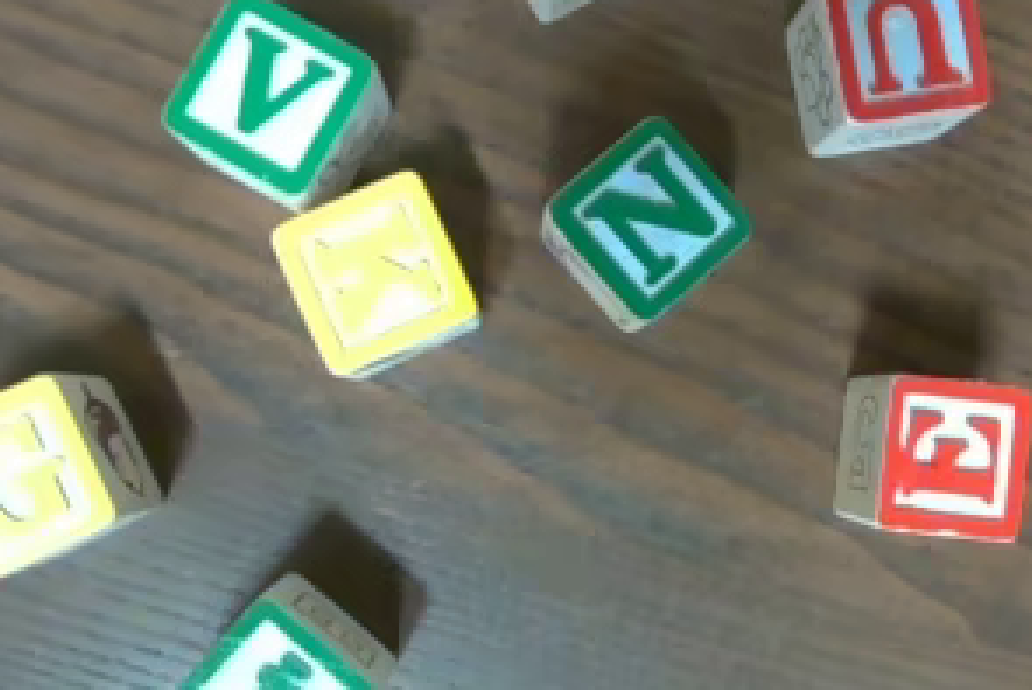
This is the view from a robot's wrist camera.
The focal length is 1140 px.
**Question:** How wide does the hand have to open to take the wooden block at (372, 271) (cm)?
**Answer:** 3.0 centimetres

